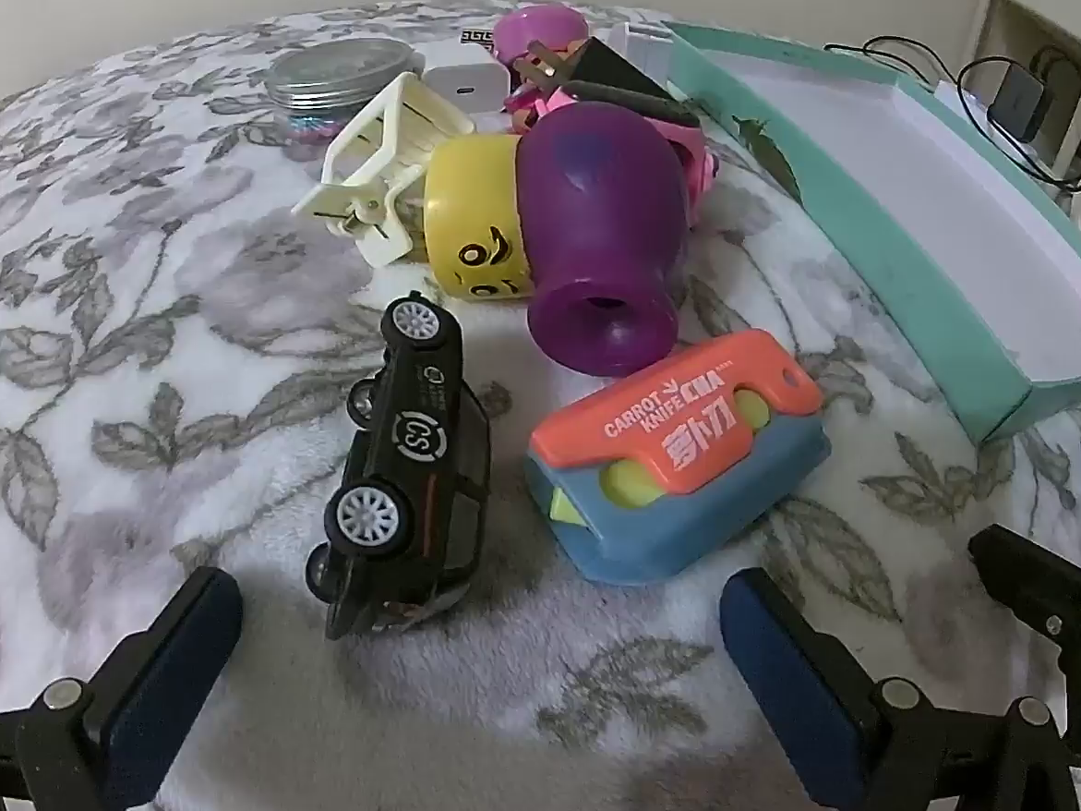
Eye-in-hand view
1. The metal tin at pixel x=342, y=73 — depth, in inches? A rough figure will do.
8in
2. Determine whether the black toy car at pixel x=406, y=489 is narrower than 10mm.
no
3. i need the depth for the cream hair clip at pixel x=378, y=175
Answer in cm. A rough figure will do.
15cm
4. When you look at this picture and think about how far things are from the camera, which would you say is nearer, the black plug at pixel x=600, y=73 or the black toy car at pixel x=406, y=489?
the black toy car
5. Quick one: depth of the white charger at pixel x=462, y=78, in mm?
226mm
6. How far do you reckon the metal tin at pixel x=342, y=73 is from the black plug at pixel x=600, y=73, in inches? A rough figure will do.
5in
